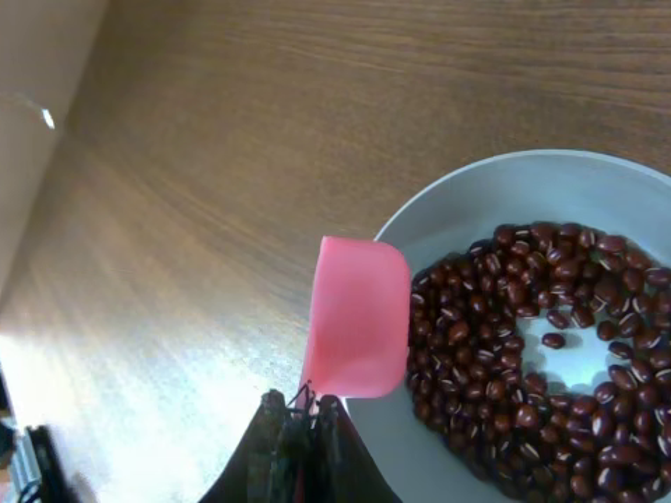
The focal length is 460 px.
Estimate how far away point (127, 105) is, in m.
0.583
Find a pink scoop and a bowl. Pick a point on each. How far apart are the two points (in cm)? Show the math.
Pink scoop: at (357, 351), depth ≈ 10.8 cm
Bowl: at (599, 190), depth ≈ 13.4 cm
Offset across the image ≈ 8.6 cm
Depth offset = 13.4 - 10.8 = 2.6 cm
Straight-line distance = √(offset across the image² + depth offset²) = √(8.6² + 2.6²) = 9.0 cm
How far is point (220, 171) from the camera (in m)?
0.405
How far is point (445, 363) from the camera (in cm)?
17.2
